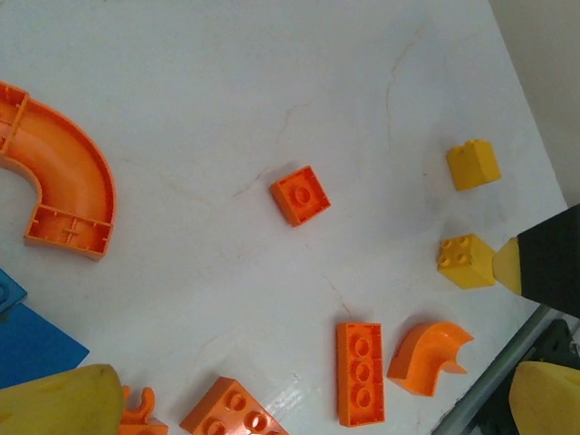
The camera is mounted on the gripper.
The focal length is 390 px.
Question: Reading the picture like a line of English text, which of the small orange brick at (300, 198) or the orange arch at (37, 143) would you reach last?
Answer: the small orange brick

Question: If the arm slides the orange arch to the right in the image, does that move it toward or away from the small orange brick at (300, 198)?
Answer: toward

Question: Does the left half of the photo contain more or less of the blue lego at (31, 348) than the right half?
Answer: more

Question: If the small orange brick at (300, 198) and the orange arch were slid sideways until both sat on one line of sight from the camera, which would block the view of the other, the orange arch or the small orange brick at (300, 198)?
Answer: the orange arch

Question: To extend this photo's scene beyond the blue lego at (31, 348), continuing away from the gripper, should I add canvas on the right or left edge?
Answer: left

